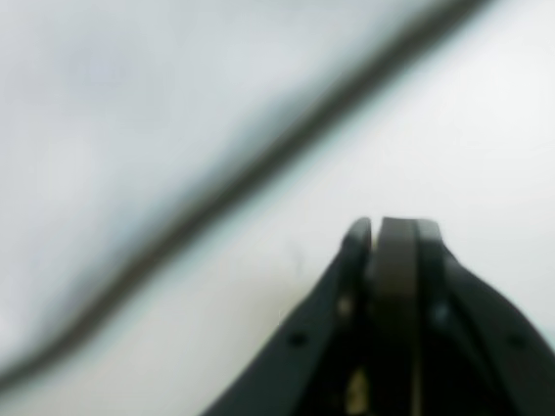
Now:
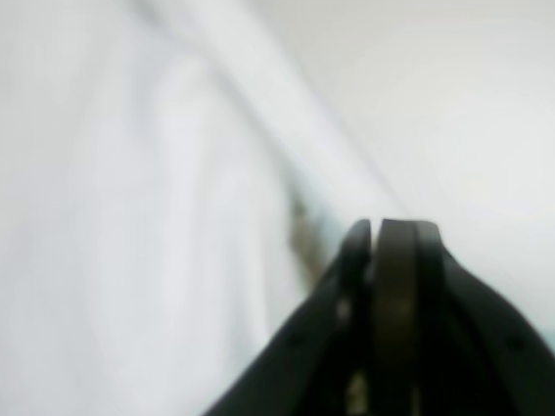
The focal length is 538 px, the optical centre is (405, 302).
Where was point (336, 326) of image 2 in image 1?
on the gripper
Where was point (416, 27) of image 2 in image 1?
out of view
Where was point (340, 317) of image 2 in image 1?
on the gripper
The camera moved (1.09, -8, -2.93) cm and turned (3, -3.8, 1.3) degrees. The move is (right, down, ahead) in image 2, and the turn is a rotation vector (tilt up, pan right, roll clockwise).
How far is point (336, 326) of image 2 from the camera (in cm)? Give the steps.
In image 1: it moves with the camera, so can't triangulate
Estimated depth ≈ 8.8 cm
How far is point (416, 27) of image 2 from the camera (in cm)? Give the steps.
In image 1: out of view, so can't triangulate
Estimated depth ≈ 13.5 cm
